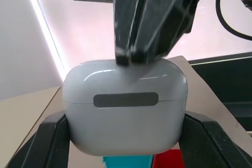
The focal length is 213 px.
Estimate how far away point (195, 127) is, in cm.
8.1
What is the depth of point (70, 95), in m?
0.086
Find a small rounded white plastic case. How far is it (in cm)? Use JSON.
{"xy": [124, 108], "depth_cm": 8.6}
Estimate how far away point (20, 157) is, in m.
0.065
